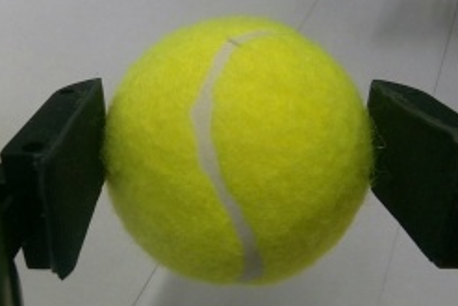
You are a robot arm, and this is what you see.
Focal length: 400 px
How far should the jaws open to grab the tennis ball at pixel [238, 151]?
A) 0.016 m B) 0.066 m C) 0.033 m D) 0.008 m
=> B)
